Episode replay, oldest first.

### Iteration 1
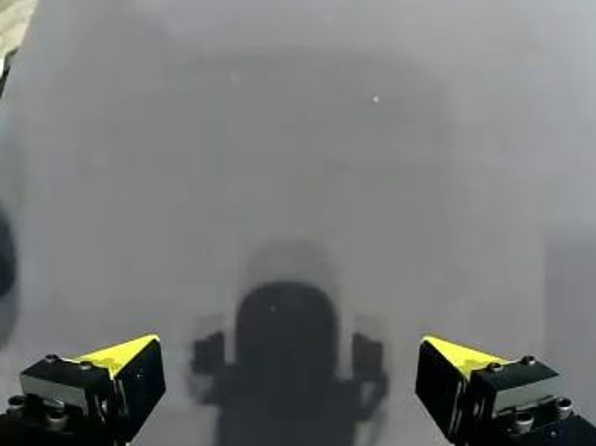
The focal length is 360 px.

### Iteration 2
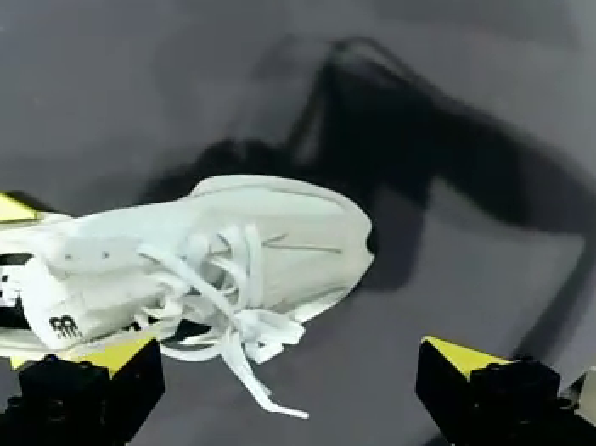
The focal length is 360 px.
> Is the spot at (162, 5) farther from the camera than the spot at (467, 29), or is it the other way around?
The spot at (467, 29).
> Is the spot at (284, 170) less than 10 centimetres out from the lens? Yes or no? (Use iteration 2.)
No.
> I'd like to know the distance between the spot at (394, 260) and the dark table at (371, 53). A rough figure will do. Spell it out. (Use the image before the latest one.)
Sixteen centimetres.
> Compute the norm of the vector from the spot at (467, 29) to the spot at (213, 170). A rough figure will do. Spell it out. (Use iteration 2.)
Twenty-eight centimetres.
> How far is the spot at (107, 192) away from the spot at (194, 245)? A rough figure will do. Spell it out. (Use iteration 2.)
Eleven centimetres.
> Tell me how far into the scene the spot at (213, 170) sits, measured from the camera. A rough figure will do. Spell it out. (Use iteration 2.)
Twenty-five centimetres.
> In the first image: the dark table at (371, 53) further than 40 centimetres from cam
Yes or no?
No.
